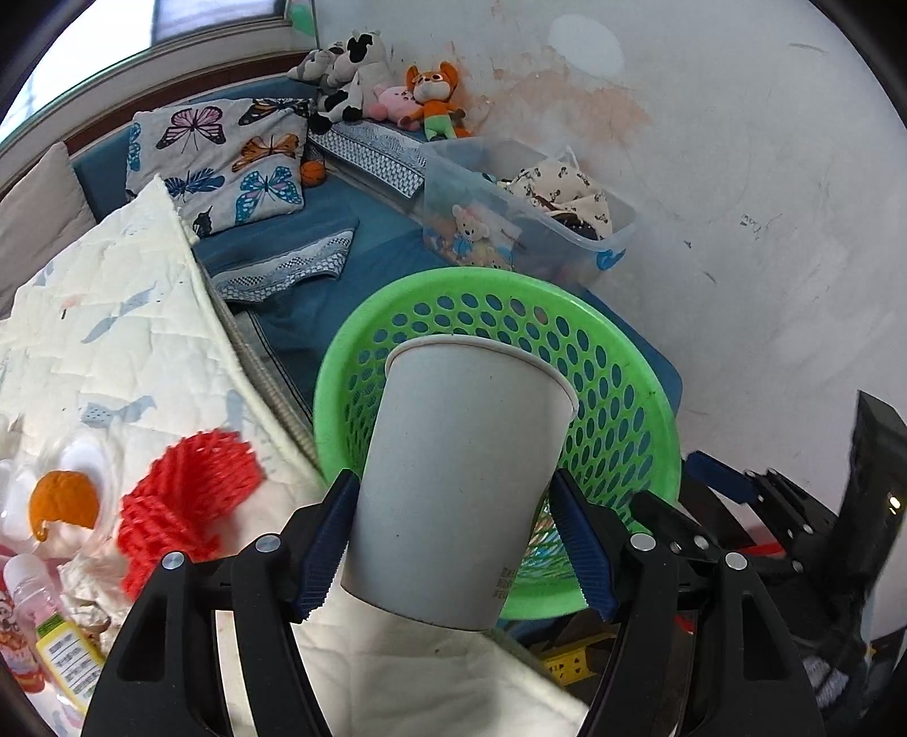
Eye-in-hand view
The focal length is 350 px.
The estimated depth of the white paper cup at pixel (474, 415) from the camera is 9.4 centimeters.
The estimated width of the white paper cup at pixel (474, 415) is 5.3 centimeters.
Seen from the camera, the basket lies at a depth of 28.7 centimeters.
